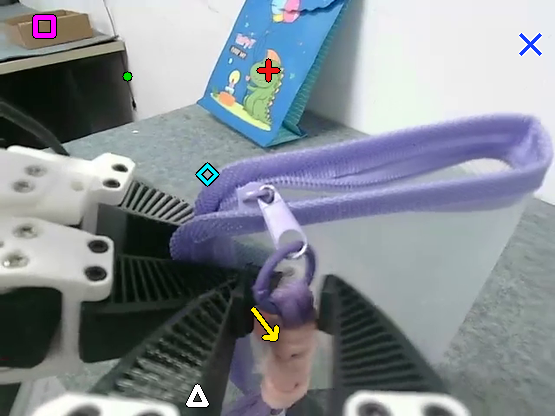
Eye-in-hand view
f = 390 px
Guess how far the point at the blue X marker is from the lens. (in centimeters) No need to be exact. About 41 cm from the camera.
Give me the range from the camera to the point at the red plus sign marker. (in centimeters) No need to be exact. It's roughly 59 cm from the lens.
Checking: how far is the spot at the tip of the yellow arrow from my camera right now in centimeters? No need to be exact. Looks like 14 cm.
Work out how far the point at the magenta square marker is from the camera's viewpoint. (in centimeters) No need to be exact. Approximately 111 cm.
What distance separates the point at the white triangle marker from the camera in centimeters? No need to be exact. I'd estimate 7 cm.
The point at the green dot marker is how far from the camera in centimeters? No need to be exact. 127 cm, roughly.
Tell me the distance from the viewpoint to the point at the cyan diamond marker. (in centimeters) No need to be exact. I'd estimate 52 cm.
